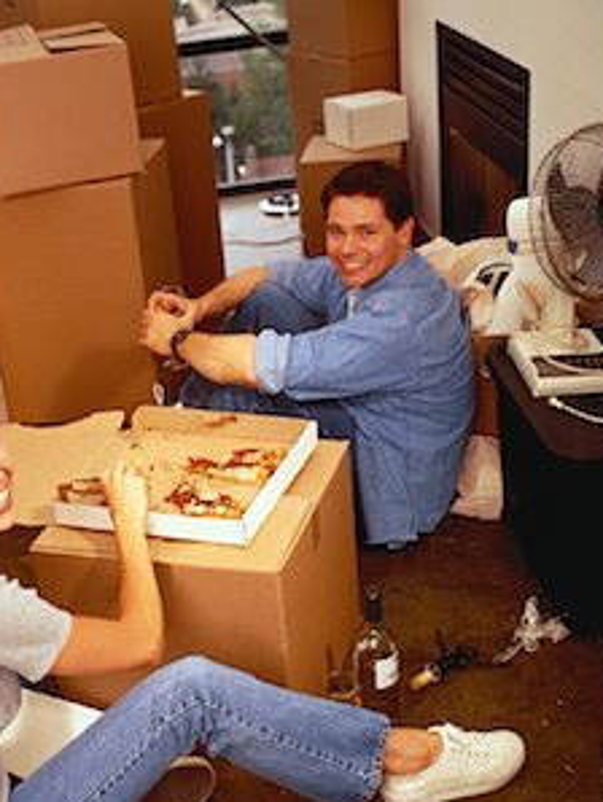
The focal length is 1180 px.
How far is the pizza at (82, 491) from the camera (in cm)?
202.5
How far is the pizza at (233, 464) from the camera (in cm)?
205.5
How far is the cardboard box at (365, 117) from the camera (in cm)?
378.3
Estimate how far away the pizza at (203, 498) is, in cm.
193.6
